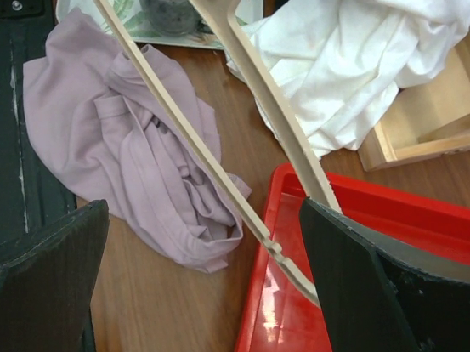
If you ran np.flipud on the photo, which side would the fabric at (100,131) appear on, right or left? left
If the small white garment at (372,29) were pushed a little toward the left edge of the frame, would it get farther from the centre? no
